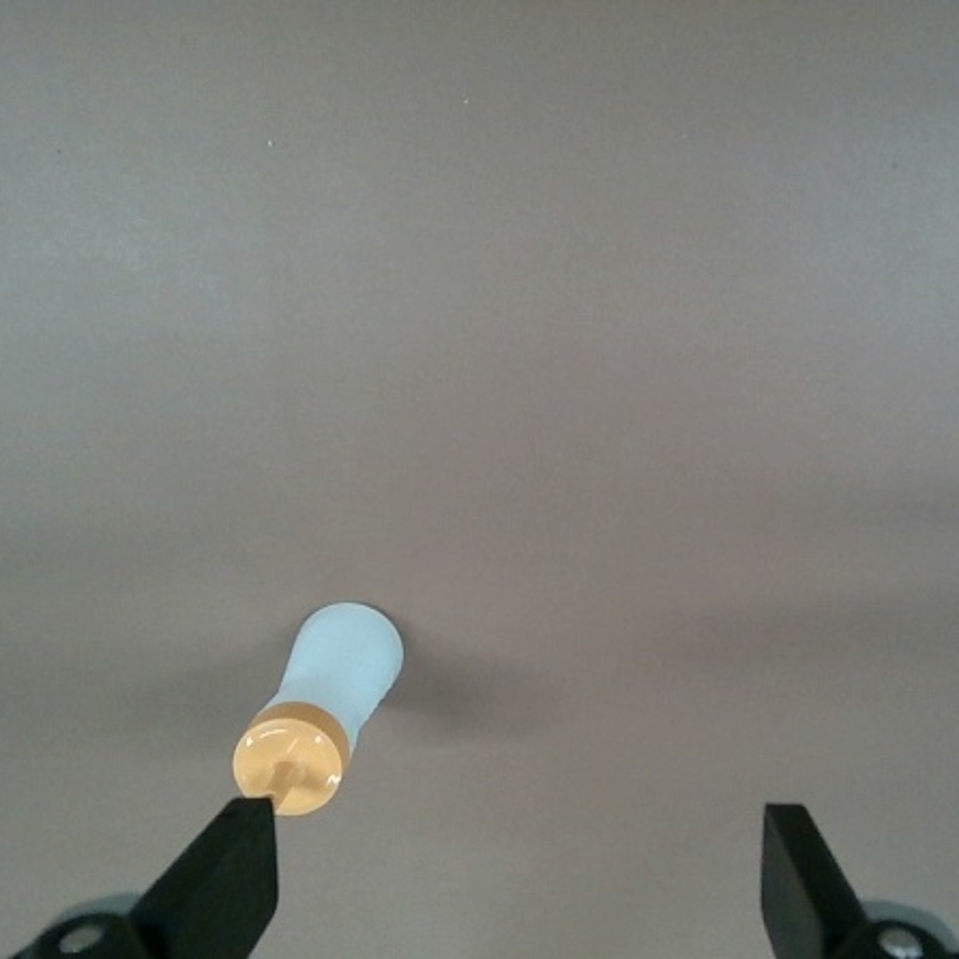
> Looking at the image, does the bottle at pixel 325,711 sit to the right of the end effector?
No
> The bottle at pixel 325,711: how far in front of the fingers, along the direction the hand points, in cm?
25.3 centimeters
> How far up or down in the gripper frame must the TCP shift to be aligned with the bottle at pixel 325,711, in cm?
Down: 6.8 centimeters
